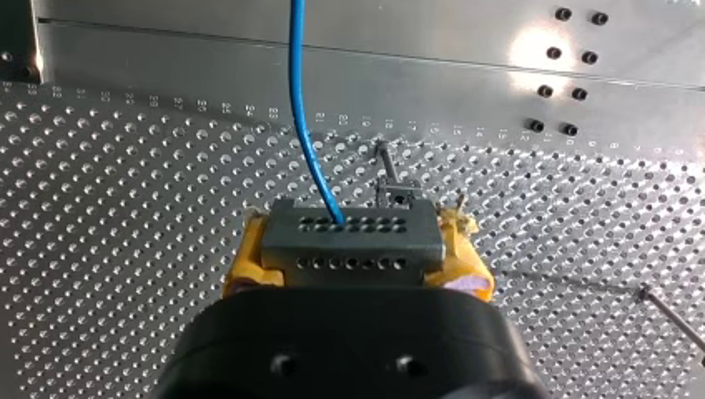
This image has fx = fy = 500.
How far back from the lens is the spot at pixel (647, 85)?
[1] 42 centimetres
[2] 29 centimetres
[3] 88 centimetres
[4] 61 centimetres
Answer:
1
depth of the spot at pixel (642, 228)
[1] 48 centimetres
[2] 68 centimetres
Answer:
1
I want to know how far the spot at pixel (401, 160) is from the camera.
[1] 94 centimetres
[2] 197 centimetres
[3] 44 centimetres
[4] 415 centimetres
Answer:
3
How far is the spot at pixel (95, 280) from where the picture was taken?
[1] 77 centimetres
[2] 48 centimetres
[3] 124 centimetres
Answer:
2
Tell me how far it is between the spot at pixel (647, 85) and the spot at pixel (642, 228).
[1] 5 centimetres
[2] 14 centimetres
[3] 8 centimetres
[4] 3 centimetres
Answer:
2
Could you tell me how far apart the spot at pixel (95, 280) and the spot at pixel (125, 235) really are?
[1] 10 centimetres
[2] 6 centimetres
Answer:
2
